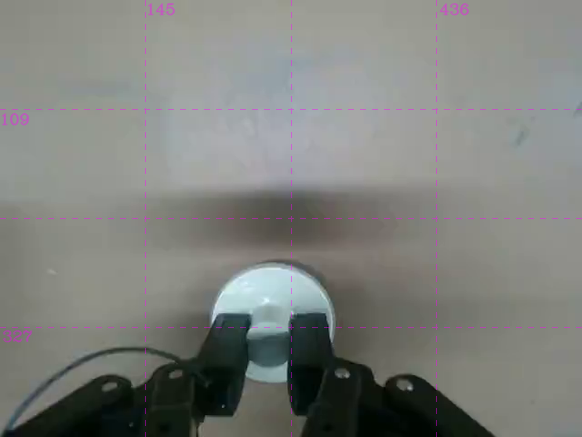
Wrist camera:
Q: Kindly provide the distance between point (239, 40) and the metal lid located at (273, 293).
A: 12.3 centimetres
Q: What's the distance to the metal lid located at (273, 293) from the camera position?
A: 16.0 centimetres
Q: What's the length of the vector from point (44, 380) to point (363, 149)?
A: 21.5 centimetres
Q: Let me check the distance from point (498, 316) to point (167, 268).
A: 18.1 centimetres
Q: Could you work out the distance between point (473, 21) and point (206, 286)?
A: 18.9 centimetres
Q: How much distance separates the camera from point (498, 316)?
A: 19.1 centimetres
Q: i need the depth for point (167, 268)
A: 18.6 centimetres
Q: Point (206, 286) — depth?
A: 18.7 centimetres
